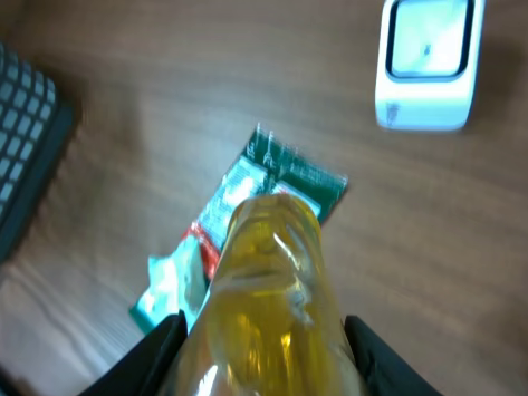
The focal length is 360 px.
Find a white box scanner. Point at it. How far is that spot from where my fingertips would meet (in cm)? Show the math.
Where the fingertips would meet: at (263, 332), depth ≈ 9.5 cm
White box scanner: at (430, 35), depth ≈ 33.8 cm
Forward = object depth − fingertip depth = 33.8 − 9.5 = 24.3 cm
Right of the fingertips ≈ 15.6 cm
Down from the fingertips ≈ -19.0 cm
Total distance = √(forward² + right² + down²) = √(24.3² + 15.6² + (-19.0)²) = 34.6 cm
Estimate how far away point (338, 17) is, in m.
0.466
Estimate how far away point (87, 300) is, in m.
0.518
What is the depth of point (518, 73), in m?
0.372
